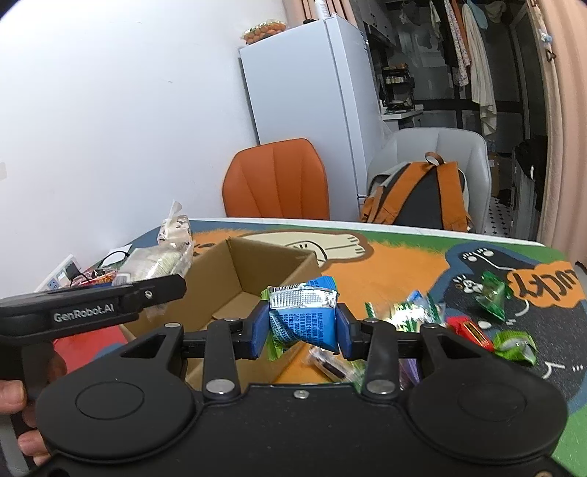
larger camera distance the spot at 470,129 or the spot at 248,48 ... the spot at 470,129
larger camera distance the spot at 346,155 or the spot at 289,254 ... the spot at 346,155
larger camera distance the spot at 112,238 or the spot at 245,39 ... the spot at 245,39
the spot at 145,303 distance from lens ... 134 mm
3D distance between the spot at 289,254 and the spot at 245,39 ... 1281 mm
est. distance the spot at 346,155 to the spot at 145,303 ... 1134 mm
